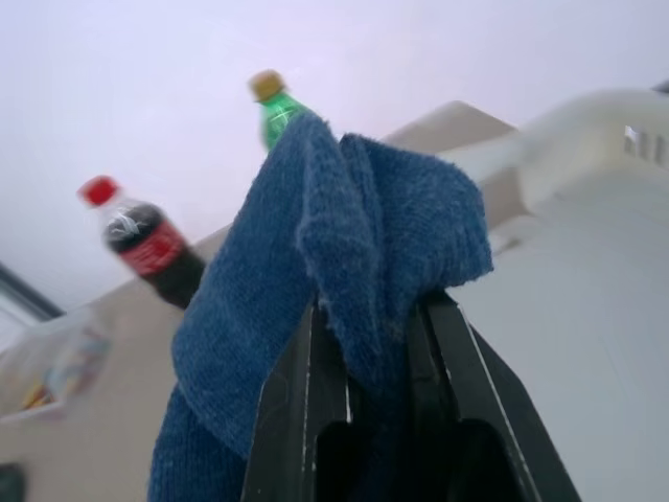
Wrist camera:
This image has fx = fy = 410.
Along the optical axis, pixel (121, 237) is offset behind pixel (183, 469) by 12.4 in.
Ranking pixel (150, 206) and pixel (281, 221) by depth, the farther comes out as pixel (150, 206).
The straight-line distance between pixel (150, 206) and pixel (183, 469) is 14.9 in.
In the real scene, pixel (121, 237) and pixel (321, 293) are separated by 15.5 in, point to point.
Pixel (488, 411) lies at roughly 2.3 in from the camera.
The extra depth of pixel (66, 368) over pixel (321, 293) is 15.5 in.
